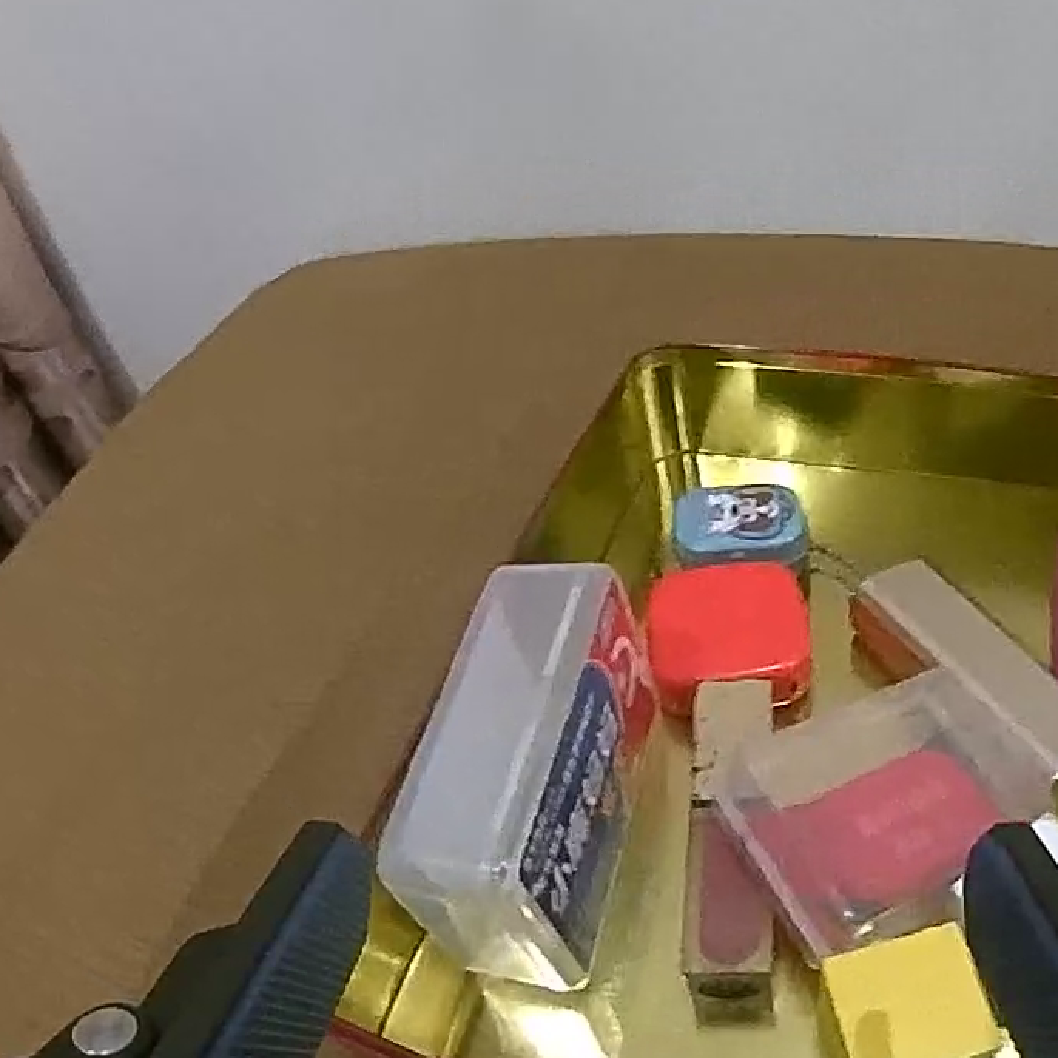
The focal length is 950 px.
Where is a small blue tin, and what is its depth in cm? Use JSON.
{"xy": [742, 526], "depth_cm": 28.3}
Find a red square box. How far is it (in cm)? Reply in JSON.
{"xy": [731, 630], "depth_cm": 25.5}
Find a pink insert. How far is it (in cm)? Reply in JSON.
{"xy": [879, 819], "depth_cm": 19.8}
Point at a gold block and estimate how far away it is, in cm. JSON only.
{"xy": [903, 1015], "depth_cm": 16.3}
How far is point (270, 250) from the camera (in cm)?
60.7
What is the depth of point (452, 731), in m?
0.196
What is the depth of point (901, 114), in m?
0.415
